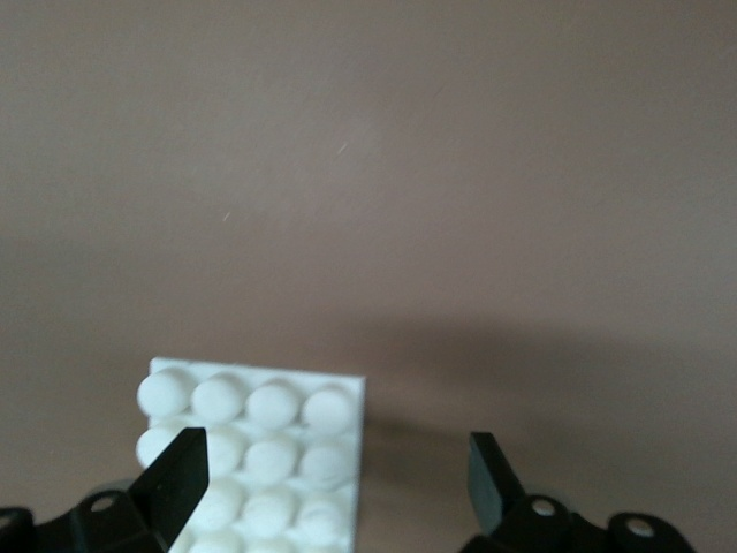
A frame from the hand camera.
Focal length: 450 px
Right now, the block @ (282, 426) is 9 centimeters from the gripper tips.
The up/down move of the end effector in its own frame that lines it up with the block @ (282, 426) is 3 centimeters down.
